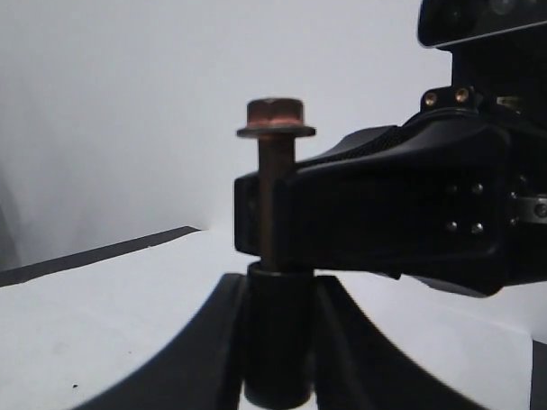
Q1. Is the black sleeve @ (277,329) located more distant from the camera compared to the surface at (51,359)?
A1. no

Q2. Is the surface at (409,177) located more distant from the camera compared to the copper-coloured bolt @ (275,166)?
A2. yes

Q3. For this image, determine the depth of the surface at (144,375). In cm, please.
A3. 7.1

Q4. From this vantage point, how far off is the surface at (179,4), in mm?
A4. 811

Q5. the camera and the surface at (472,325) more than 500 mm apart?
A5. yes

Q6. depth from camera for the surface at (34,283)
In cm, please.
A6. 61.6

